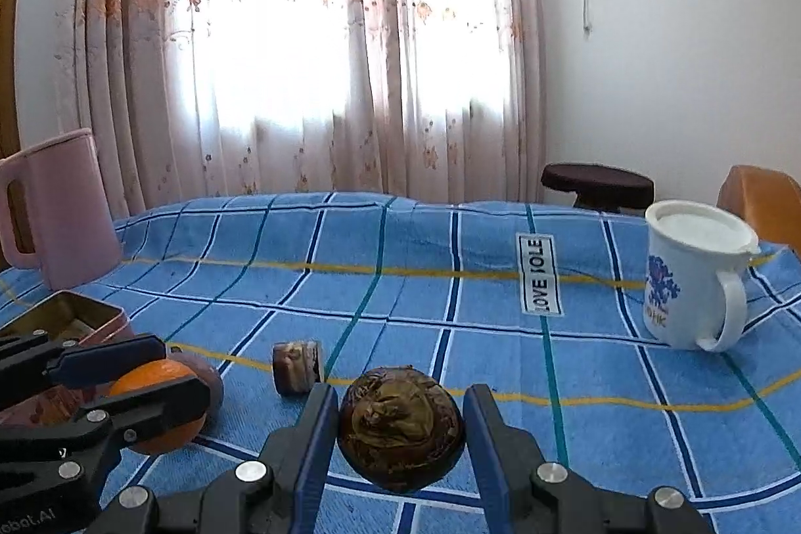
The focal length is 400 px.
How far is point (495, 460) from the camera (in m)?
0.083
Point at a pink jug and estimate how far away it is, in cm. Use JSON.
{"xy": [54, 209], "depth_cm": 39.8}
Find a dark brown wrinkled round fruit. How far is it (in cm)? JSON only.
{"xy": [401, 433], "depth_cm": 10.8}
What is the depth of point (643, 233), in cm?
35.0
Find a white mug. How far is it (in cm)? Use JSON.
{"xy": [691, 278], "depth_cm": 23.3}
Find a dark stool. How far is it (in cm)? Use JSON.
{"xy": [597, 184], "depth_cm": 173.3}
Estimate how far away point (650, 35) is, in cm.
160.8
